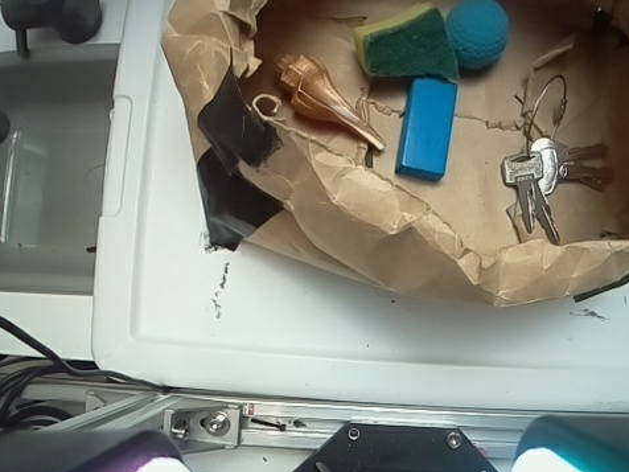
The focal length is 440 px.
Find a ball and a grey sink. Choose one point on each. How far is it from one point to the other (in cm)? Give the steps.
Ball: pixel (477, 32), depth ≈ 25.3 cm
Grey sink: pixel (15, 191), depth ≈ 29.1 cm
Gap in the image plane ≈ 32.2 cm
Depth gap = 29.1 - 25.3 = 3.8 cm
Distance = √(gap in the image plane² + depth gap²) = √(32.2² + 3.8²) = 32.4 cm
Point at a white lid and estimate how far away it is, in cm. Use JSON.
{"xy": [398, 336], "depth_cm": 27.5}
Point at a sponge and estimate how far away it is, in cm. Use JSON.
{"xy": [408, 40], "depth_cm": 25.2}
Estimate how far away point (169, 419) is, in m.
0.27
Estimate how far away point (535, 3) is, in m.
0.28
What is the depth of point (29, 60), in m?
0.29
